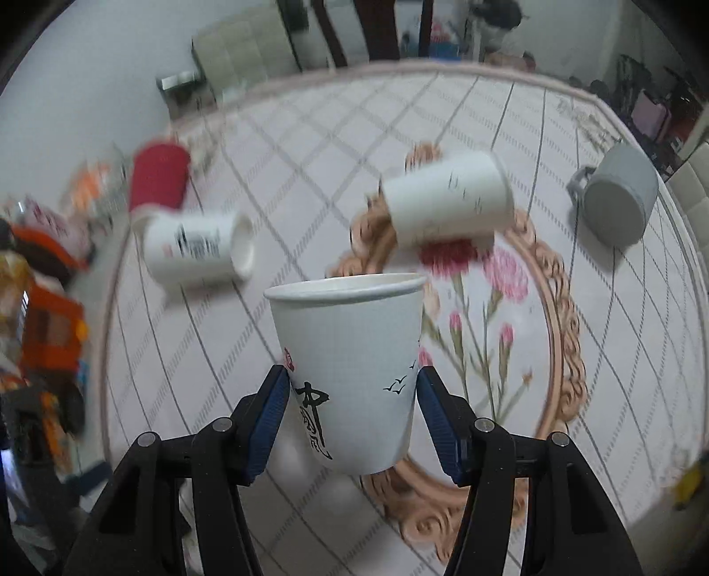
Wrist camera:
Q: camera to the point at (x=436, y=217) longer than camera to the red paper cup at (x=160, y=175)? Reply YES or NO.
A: NO.
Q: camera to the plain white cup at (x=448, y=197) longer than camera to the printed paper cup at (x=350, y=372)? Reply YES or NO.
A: YES.
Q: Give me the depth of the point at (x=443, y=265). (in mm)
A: Roughly 211 millimeters.
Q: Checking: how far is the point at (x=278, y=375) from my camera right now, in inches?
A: Roughly 4.0 inches.
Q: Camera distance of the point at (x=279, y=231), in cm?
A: Roughly 24.6 centimeters.
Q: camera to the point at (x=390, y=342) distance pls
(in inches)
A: Roughly 3.6 inches.
